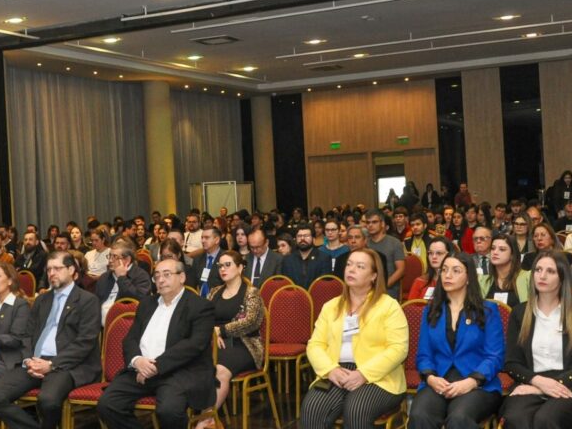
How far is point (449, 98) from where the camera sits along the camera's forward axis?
76.1ft

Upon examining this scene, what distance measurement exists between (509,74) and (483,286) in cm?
1717

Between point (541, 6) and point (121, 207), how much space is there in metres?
10.3

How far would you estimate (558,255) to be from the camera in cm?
463

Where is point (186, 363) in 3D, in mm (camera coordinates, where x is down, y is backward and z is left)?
(856, -5430, 573)

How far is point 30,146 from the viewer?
18121 millimetres

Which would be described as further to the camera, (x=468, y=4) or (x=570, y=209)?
(x=468, y=4)

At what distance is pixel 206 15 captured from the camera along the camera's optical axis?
42.8 ft

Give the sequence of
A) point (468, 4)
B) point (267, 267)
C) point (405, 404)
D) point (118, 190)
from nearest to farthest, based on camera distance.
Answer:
1. point (405, 404)
2. point (267, 267)
3. point (468, 4)
4. point (118, 190)

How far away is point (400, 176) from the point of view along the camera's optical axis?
24.2m

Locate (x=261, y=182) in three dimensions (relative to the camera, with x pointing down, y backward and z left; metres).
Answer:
(-0.87, -25.66, 0.67)

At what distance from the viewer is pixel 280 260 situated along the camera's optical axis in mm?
8115

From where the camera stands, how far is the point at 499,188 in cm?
2268

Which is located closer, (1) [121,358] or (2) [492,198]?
(1) [121,358]

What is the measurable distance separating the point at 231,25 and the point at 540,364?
35.5 feet

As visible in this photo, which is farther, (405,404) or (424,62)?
(424,62)

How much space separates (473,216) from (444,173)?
1162cm

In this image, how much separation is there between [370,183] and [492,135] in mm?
3424

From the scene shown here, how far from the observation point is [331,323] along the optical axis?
195 inches

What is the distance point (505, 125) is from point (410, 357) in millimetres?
17855

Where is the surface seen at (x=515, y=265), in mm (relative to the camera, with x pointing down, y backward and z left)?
(291, -5536, -1311)

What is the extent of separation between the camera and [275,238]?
1124 centimetres

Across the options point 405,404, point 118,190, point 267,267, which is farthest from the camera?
point 118,190
